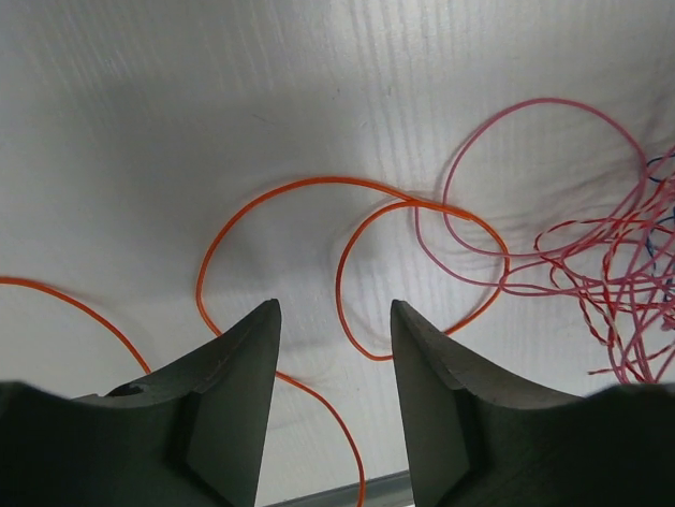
the point at <176, 372> observed depth - 3.2 inches.
Euclidean the point at <173, 219>–the point at <574, 249> - 6.2 inches.
the point at <296, 300> distance to camera - 6.5 inches.
